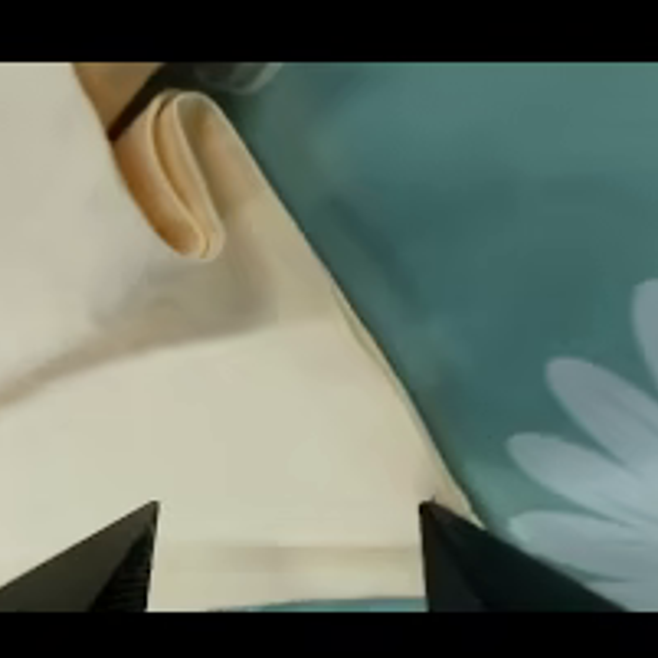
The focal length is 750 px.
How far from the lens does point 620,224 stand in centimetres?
14.0

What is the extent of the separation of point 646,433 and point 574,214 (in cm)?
4.8

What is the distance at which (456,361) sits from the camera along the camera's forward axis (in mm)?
170

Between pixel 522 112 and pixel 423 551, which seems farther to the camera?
pixel 423 551

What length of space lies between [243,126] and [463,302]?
0.063 m

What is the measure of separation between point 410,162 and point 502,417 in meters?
0.060

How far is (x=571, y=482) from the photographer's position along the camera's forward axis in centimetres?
17.0

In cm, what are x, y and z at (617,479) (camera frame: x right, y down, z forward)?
(6.2, 3.2, 16.4)

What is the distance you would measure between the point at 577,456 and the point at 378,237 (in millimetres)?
65

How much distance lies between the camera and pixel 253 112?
167mm

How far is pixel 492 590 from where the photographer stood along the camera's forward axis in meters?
0.148

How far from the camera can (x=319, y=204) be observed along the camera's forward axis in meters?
0.170

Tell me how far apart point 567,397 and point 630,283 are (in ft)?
0.095

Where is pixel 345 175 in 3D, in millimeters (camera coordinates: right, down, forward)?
(3, -33, 163)

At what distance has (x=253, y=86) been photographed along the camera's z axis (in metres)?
0.164

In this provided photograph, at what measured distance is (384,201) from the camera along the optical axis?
0.529 feet

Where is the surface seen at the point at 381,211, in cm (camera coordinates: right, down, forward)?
(1.1, -2.5, 16.3)

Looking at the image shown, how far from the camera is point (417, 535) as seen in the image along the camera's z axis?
0.203 m

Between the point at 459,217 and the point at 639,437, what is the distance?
0.058m
